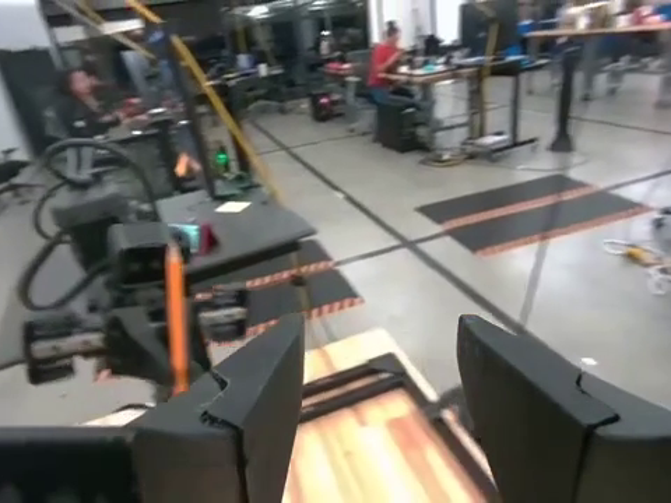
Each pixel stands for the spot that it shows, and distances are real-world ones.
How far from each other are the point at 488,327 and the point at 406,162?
526.3 centimetres

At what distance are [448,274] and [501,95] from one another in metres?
3.953

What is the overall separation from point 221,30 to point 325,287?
4.369 meters

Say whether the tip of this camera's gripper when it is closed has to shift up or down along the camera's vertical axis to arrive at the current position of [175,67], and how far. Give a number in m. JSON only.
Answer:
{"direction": "up", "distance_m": 0.463}

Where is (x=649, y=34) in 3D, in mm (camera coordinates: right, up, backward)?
(4280, 2963, -6080)

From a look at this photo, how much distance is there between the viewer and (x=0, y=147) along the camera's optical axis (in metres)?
5.466

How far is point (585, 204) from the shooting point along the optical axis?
3.635m

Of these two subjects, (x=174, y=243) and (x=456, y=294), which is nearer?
(x=174, y=243)

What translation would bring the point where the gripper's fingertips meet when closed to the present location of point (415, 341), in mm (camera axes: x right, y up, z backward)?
(406, -449, -2237)

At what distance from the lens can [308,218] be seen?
13.221 ft

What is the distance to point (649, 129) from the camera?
5.219 metres

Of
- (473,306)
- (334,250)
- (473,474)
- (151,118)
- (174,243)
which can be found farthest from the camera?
(151,118)

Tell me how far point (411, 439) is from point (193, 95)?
935 mm

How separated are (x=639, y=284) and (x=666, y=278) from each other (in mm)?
161

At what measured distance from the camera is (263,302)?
2.813m

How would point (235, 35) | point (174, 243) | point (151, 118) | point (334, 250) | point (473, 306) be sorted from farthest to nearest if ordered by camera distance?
1. point (235, 35)
2. point (151, 118)
3. point (334, 250)
4. point (473, 306)
5. point (174, 243)

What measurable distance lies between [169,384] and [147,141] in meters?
3.937

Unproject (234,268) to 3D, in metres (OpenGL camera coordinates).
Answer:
(-0.257, -0.045, -1.157)

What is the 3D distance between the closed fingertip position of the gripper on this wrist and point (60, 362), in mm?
338

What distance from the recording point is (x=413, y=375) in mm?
851

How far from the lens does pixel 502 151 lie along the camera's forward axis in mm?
5098

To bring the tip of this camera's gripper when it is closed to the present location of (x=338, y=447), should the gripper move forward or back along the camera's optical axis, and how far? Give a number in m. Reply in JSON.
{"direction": "forward", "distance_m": 0.630}

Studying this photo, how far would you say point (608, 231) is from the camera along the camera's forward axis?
10.427 feet

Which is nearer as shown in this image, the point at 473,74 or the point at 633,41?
the point at 473,74

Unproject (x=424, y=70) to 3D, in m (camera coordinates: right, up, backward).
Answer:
(1.061, 2.159, -5.397)

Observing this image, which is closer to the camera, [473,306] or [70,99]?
[473,306]

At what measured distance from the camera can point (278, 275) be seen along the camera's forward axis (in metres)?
3.084
